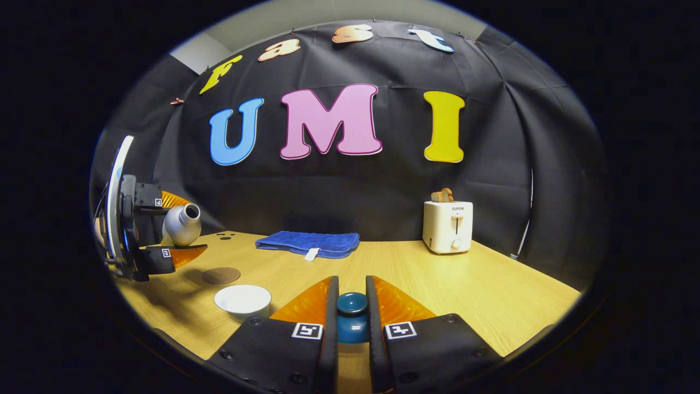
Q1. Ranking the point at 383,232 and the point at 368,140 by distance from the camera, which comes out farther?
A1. the point at 383,232

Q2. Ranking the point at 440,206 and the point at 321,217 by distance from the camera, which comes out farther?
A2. the point at 321,217

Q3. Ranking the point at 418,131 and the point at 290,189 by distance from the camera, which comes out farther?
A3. the point at 290,189

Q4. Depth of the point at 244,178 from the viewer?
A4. approx. 65.2 centimeters

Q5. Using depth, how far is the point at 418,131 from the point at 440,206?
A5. approx. 31.6 centimeters

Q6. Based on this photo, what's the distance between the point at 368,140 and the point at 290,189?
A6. approx. 36.1 centimeters

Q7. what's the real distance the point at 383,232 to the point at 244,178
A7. approx. 64.3 centimeters

